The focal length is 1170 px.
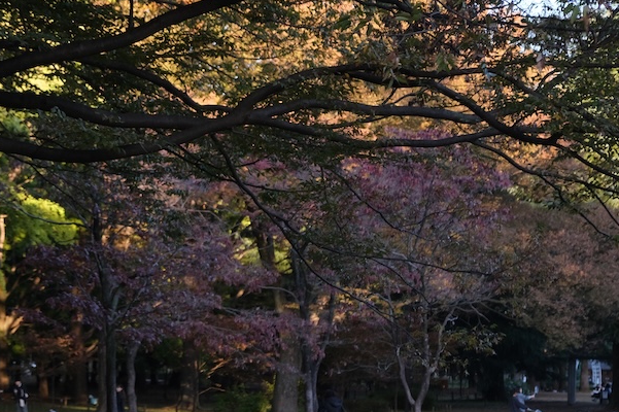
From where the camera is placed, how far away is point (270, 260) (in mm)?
31676

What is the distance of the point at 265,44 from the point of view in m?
13.1

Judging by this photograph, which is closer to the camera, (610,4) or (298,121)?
(610,4)

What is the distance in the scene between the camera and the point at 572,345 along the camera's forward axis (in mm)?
43274

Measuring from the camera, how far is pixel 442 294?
1066 inches

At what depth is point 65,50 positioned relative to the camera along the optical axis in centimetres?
927

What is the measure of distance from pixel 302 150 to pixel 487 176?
13717 millimetres

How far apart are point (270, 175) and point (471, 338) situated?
5.23 metres

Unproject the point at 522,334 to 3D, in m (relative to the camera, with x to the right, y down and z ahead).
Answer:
(8.21, 4.95, 45.20)

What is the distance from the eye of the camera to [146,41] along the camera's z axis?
11.0 metres

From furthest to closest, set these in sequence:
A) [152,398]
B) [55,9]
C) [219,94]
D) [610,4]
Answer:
1. [152,398]
2. [219,94]
3. [55,9]
4. [610,4]

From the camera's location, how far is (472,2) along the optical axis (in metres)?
7.76

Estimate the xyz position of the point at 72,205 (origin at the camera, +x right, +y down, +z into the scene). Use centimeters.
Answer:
(-397, -1, 1946)

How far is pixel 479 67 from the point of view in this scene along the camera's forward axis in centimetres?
849

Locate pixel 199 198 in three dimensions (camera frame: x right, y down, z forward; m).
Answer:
(-2.59, -0.18, 27.39)

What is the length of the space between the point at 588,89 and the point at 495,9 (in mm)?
1232

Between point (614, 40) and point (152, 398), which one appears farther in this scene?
point (152, 398)

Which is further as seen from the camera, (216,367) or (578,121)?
(216,367)

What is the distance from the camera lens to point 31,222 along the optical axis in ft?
108

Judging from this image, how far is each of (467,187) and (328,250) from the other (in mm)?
11775

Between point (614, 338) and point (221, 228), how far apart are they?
2299 centimetres

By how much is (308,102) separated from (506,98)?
1.54 m

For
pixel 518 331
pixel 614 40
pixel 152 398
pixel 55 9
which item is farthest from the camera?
pixel 152 398
